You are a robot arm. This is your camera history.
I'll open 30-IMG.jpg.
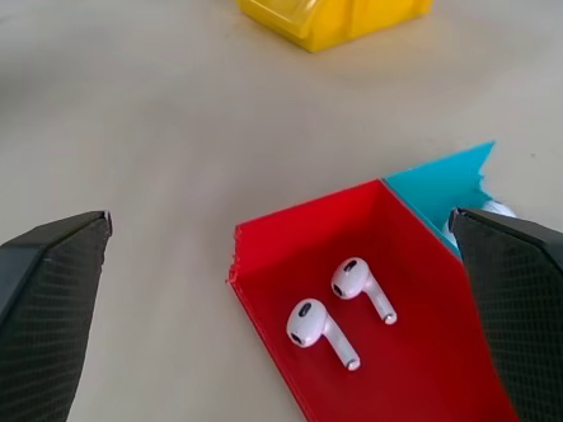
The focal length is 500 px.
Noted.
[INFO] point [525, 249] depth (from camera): 79 mm
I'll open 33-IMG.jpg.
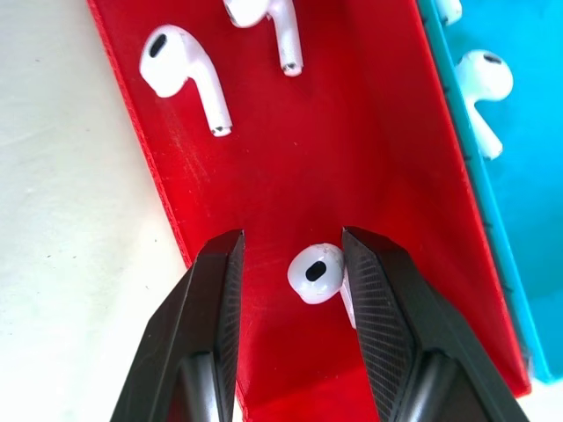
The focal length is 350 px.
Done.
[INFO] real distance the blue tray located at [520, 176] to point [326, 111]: 75 mm
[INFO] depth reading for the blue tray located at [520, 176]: 125 mm
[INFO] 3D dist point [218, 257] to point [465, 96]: 93 mm
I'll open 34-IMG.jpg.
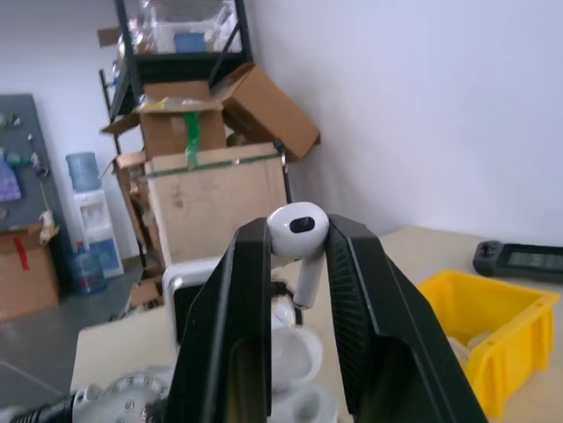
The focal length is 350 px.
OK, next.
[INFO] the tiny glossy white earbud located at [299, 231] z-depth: 96 mm
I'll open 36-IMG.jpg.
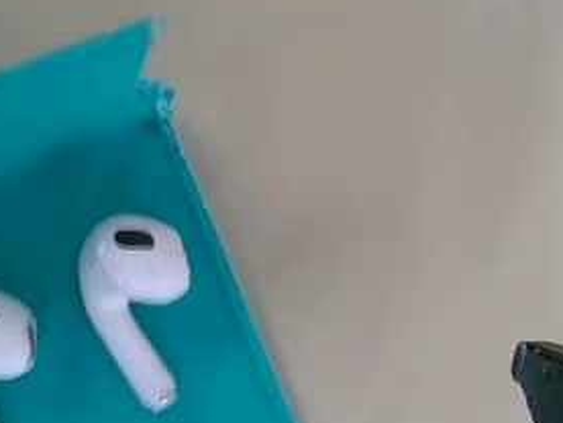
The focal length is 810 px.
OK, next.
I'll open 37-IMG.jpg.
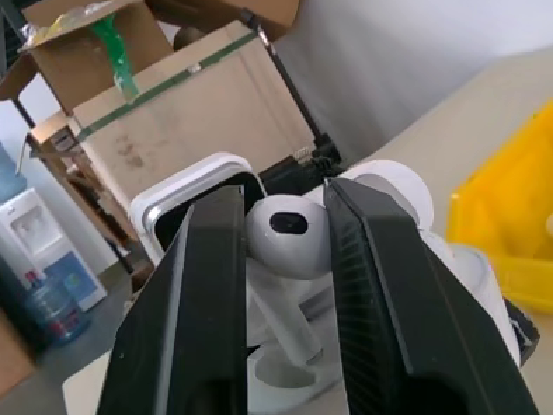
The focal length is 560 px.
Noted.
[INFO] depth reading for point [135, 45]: 1058 mm
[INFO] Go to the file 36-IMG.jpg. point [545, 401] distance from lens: 97 mm
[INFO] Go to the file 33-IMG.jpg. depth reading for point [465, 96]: 110 mm
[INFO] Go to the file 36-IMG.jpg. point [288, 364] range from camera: 161 mm
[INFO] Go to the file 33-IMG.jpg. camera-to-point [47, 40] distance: 112 mm
